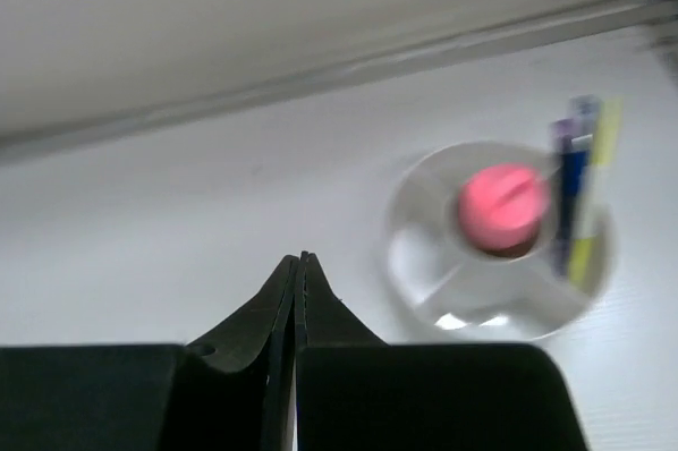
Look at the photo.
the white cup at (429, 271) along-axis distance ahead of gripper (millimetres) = 127
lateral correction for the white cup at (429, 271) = right
